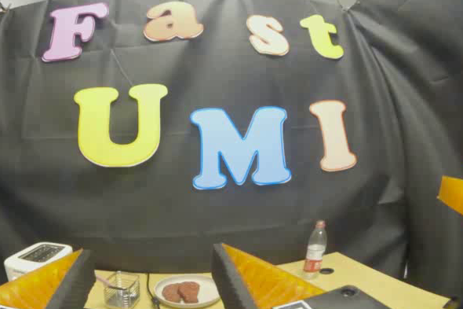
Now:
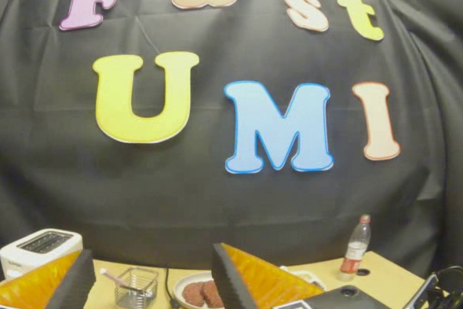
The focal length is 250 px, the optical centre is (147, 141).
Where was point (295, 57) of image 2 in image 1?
[256, 82]
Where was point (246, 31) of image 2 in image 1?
[211, 60]
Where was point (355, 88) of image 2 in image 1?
[312, 107]
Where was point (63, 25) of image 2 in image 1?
[46, 57]
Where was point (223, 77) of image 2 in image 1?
[190, 104]
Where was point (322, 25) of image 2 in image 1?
[283, 49]
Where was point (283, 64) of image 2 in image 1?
[245, 89]
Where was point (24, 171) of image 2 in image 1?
[16, 192]
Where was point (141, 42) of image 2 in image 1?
[116, 74]
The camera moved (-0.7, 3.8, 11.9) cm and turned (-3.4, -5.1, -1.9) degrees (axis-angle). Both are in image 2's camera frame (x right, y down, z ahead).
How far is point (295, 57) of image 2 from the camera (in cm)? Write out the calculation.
Same point in image 1: (256, 82)
Lens distortion: too large to triangulate
Depth by eye ~ 74.0 cm
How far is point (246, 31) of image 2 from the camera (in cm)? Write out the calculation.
Same point in image 1: (211, 60)
Lens distortion: too large to triangulate
Depth by eye ~ 77.6 cm
